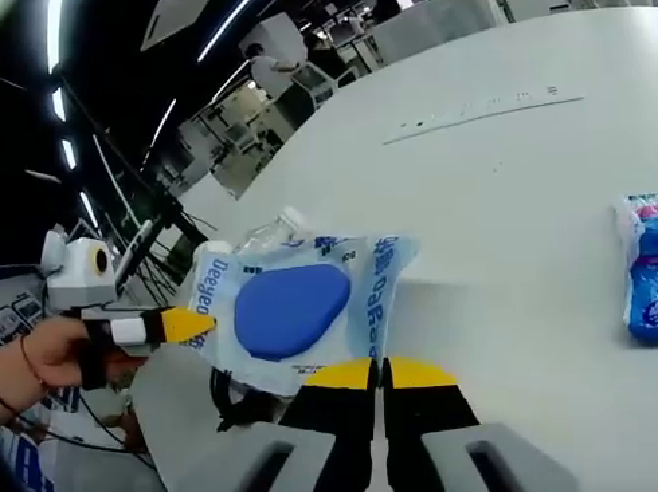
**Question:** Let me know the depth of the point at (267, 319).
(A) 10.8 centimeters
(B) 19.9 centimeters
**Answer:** B

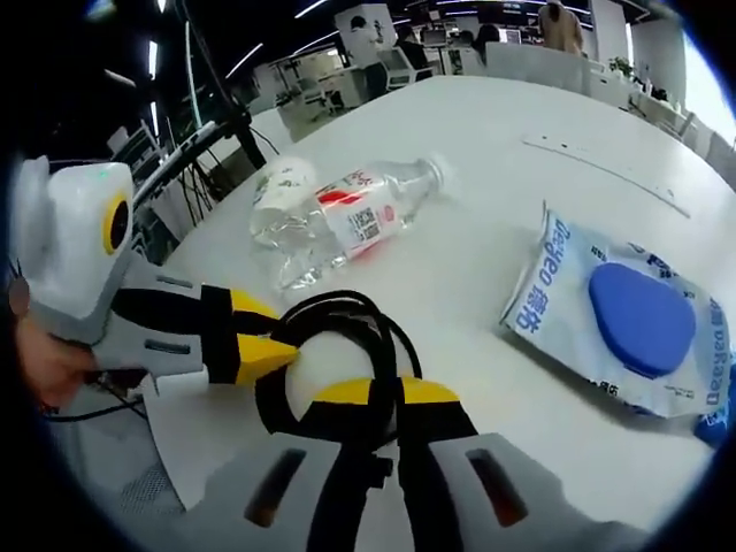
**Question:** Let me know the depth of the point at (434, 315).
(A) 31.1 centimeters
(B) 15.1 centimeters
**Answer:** B

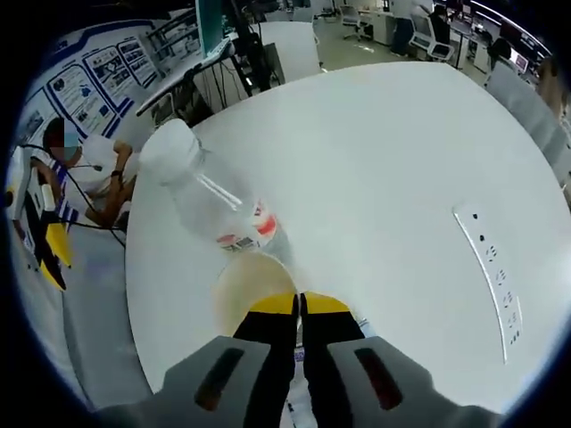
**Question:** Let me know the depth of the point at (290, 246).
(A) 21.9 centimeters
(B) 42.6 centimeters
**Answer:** A

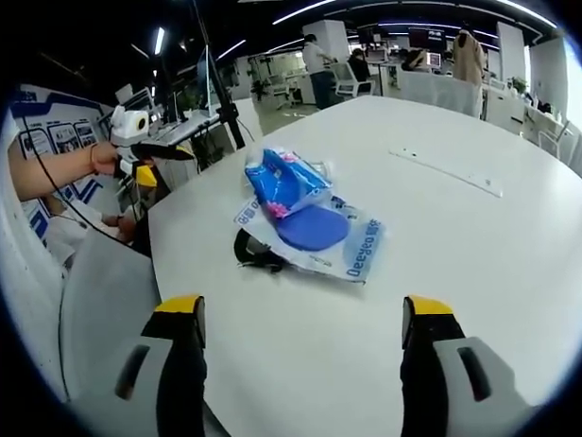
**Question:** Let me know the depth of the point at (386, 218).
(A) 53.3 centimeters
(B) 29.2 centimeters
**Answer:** B

